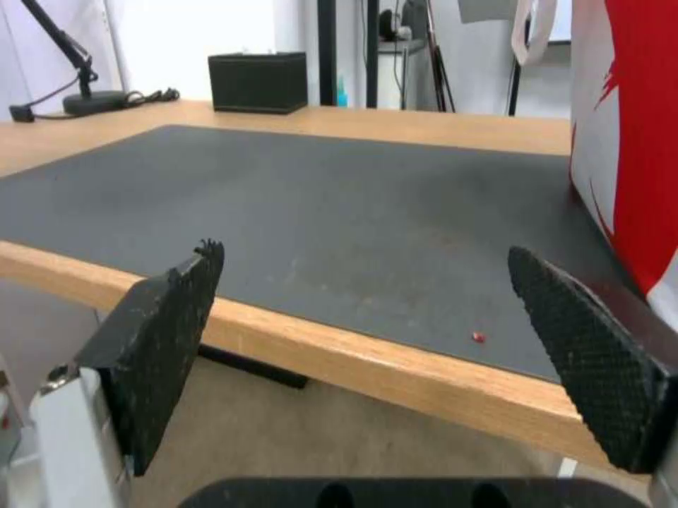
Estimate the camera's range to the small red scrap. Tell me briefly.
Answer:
The range from the camera to the small red scrap is 241 mm.
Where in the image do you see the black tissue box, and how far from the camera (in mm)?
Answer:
(257,80), 789 mm
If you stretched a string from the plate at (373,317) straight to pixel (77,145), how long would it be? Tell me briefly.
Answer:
I can't spot any plate.
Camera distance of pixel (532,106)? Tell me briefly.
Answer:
The camera is separated from pixel (532,106) by 2717 mm.
